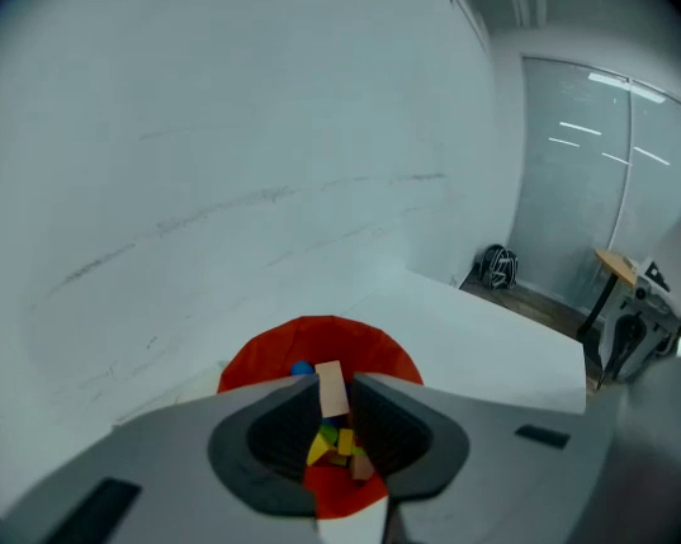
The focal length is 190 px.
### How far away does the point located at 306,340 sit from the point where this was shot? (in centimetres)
20.9 cm

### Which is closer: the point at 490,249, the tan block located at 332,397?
The tan block located at 332,397

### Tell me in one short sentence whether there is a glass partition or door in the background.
Yes, there is a glass partition on the right side of the background.

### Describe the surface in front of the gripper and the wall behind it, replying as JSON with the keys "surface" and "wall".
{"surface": "white tabletop", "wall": "white with dark scuff marks"}

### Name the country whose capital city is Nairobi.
Kenya

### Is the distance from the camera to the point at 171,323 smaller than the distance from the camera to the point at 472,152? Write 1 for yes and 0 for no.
1

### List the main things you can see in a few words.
Gripper jaws, colored blocks, round red-orange mat or container, white table, scuffed wall, glass panels

